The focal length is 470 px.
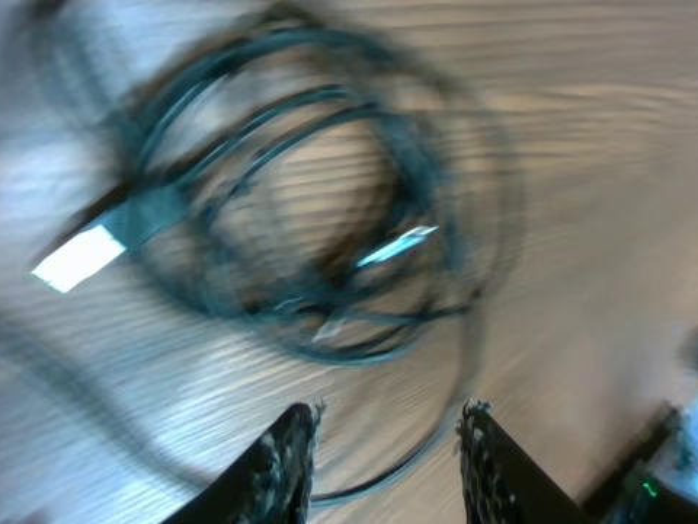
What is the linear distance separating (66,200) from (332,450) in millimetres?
153

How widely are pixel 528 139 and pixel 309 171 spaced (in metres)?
0.145

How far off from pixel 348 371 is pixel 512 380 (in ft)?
0.469

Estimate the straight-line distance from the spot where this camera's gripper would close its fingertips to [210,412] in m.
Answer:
0.109

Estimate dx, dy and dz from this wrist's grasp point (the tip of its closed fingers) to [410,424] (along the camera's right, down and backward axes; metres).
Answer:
(0.026, 0.054, -0.158)

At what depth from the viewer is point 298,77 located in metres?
0.175

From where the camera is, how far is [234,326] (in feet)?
0.594

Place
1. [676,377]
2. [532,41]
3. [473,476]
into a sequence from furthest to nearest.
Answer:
[676,377] > [532,41] > [473,476]

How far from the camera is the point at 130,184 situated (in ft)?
0.494

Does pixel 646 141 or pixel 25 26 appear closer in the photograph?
pixel 25 26

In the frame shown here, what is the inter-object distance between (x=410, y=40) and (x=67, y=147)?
0.136 meters

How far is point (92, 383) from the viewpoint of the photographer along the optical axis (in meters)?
0.157

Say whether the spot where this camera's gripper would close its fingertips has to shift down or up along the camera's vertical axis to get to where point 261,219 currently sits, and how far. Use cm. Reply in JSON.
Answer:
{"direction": "up", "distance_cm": 5.0}

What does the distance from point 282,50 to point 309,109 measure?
22mm

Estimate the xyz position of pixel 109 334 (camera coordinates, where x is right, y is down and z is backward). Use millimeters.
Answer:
(-75, 23, -157)

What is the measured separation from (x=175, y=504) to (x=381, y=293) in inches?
4.61

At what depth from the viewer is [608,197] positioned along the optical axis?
0.332 m

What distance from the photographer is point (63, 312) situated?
14.8 centimetres

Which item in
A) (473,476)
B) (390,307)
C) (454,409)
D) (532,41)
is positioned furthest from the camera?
(454,409)

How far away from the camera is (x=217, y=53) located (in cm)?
15.7

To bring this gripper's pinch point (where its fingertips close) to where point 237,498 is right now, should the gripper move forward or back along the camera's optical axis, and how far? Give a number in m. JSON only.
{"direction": "back", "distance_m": 0.035}

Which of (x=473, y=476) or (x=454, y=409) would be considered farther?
(x=454, y=409)

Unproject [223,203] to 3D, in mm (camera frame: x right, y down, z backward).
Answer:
(-43, -20, -168)

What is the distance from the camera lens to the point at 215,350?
0.587 feet

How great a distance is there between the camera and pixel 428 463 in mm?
270

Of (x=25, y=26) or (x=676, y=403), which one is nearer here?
(x=25, y=26)

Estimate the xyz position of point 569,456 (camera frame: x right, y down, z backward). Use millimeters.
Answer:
(189, 166, -386)
